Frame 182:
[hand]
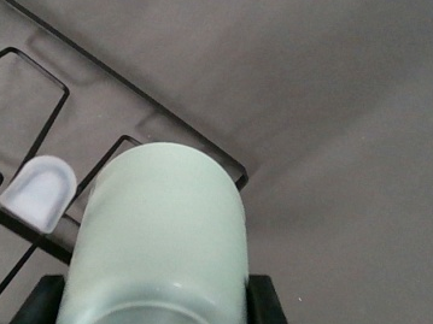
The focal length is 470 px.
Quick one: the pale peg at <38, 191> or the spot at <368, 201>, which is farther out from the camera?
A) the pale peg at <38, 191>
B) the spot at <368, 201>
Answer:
B
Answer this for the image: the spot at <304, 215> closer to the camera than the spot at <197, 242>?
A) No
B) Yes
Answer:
A
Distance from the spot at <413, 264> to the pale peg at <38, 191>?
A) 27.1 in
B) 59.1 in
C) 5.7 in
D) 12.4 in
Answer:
D
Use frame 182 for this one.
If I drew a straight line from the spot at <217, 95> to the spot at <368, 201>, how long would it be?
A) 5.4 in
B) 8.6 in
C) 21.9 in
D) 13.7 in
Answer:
A
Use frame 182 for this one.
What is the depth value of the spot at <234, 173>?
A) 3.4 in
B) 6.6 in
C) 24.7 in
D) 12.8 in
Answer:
D
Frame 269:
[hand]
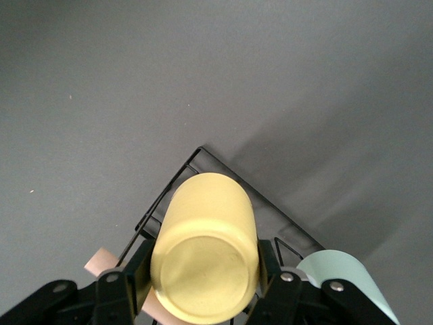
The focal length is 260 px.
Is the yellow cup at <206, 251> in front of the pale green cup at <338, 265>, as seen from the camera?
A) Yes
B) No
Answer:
A
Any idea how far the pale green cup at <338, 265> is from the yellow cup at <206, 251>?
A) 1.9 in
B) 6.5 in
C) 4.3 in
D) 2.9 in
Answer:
B
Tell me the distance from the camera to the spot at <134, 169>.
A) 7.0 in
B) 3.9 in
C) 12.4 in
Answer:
C
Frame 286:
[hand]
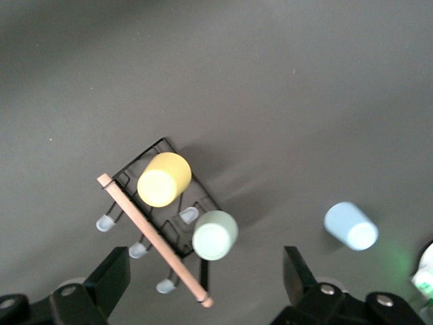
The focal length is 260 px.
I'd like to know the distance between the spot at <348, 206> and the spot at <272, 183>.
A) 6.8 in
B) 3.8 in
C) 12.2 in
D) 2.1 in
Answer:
A
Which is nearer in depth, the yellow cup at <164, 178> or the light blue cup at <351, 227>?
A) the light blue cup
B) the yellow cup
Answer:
B
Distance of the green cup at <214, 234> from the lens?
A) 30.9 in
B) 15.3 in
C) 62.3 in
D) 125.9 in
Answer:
B
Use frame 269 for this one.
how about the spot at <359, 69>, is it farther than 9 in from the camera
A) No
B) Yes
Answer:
B
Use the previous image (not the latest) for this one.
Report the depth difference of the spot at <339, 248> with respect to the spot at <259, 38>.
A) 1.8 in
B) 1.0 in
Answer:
A
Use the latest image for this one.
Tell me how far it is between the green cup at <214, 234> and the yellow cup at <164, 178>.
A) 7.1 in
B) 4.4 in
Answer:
B
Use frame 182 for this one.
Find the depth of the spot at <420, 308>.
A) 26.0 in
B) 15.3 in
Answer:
B
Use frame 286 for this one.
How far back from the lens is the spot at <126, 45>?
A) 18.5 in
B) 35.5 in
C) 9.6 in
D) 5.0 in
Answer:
A
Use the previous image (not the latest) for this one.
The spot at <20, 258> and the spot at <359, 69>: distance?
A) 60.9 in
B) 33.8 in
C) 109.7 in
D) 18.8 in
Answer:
D
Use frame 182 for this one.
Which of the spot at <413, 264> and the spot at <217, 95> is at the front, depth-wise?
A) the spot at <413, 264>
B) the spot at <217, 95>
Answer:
B
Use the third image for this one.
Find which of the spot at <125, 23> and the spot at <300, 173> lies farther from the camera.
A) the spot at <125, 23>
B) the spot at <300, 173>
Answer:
B
